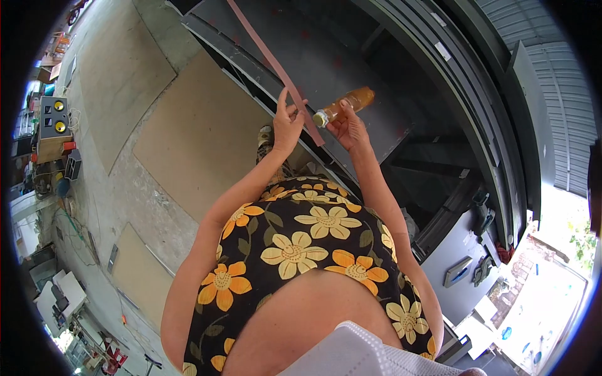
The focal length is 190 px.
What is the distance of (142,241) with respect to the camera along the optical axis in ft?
3.778

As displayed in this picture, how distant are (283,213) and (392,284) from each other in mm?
170

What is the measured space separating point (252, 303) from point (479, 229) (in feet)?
2.570

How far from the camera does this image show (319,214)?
0.276m

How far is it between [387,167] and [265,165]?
129.5cm

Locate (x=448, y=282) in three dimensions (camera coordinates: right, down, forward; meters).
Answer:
(0.562, 0.373, 0.554)

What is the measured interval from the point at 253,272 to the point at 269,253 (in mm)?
29

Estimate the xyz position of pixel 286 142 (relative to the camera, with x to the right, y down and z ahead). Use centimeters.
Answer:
(-4.4, -9.8, 40.3)

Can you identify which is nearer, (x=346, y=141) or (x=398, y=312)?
(x=398, y=312)

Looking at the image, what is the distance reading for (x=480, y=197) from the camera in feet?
1.542

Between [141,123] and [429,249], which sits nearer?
[429,249]

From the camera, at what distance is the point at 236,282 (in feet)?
0.587

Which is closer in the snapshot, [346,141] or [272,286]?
[272,286]

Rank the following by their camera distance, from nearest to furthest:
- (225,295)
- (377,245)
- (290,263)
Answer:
(225,295), (290,263), (377,245)

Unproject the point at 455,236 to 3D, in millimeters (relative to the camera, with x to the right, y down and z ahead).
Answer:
(540, 172, 540)

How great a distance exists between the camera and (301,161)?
4.088ft

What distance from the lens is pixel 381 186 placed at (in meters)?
0.394

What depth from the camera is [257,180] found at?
385mm

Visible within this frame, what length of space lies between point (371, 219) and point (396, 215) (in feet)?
0.491

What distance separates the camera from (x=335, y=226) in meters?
0.259

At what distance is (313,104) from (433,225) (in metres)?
0.594

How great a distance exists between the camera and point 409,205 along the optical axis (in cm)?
143.8

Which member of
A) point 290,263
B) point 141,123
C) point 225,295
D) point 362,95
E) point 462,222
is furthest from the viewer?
point 141,123
